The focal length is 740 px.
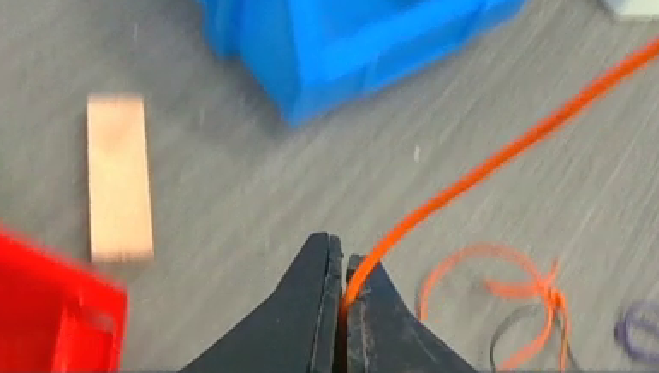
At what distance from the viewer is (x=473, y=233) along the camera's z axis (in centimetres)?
36.2

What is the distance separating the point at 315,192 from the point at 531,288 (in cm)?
11.4

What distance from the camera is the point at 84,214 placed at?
0.323 meters

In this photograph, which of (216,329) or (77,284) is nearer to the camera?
(77,284)

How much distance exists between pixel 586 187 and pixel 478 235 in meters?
0.074

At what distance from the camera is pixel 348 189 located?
0.358m

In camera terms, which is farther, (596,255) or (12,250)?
(596,255)

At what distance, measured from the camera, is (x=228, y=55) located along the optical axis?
1.233 ft

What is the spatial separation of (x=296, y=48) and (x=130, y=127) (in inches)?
3.35

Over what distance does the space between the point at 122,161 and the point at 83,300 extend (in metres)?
0.080

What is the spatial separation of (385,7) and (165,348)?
223 mm

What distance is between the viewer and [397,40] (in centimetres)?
33.7

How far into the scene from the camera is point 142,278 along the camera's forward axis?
31.6 cm

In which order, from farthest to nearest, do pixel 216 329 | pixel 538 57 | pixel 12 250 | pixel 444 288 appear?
pixel 538 57
pixel 444 288
pixel 216 329
pixel 12 250

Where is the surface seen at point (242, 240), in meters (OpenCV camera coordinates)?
(-0.039, 0.024, 0.334)

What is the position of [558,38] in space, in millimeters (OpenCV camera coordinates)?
(139, -89, 439)

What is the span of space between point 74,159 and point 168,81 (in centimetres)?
6.1

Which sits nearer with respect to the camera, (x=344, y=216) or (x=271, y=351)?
(x=271, y=351)

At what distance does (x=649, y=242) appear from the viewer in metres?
0.385

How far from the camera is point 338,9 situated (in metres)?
0.407

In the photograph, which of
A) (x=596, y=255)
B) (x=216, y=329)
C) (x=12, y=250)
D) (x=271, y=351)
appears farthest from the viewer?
(x=596, y=255)

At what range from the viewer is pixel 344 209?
1.157 ft

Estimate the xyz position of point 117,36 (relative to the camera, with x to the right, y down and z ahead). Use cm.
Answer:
(-10.5, -7.4, 37.0)
